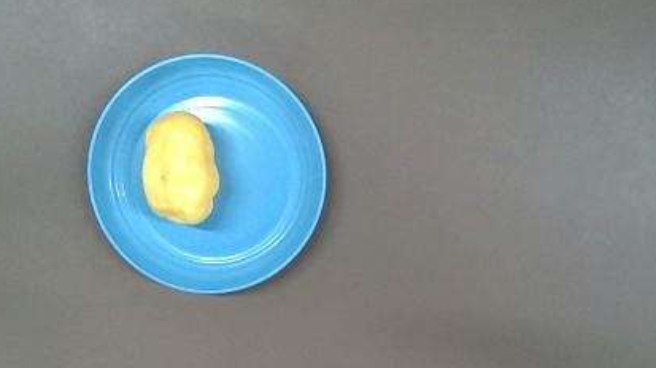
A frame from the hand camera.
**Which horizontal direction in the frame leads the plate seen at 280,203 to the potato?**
left

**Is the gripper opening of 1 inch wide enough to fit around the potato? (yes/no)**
no

